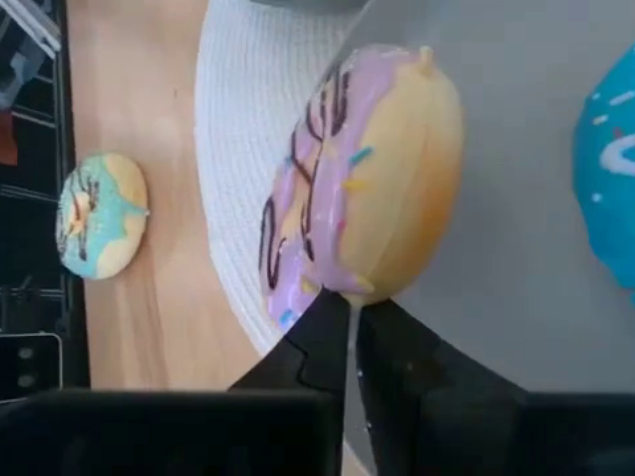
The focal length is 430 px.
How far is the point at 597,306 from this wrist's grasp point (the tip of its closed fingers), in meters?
0.063

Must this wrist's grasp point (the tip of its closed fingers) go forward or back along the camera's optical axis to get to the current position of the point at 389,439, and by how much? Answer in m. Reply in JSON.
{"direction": "back", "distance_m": 0.036}

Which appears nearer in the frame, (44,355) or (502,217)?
(502,217)

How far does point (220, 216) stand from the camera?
216 millimetres

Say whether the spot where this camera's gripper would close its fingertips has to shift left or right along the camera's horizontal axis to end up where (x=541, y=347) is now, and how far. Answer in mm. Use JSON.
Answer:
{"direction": "right", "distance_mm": 52}

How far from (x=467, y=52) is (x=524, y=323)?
8.9 centimetres

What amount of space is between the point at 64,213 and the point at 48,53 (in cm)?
25.8

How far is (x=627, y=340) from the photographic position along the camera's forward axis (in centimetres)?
10.7

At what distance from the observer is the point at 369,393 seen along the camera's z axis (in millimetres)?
86

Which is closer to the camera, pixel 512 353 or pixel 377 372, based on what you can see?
pixel 377 372

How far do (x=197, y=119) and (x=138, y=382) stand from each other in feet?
0.510

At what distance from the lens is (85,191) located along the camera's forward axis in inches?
10.13

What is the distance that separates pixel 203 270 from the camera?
0.729 ft

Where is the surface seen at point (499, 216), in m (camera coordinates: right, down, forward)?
(0.055, -0.007, 0.131)

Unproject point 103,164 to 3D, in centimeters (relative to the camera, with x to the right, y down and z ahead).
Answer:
(-12.9, -4.4, 25.7)

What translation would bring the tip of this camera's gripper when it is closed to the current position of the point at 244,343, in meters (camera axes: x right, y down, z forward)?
(-0.043, 0.030, 0.087)

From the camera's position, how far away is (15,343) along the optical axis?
286 millimetres

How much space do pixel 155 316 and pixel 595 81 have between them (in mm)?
228

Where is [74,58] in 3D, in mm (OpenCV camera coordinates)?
(-225, -166, 392)

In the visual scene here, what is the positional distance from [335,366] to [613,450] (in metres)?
0.036

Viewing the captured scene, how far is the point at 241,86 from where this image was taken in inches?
8.71

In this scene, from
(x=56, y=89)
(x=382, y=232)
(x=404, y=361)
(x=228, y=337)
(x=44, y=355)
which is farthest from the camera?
(x=56, y=89)

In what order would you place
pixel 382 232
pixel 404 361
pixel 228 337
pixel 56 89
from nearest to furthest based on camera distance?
pixel 404 361
pixel 382 232
pixel 228 337
pixel 56 89

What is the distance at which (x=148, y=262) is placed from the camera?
0.853 feet

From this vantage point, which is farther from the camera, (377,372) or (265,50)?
(265,50)

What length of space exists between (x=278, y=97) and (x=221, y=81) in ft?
0.165

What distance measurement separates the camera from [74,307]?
1.029 feet
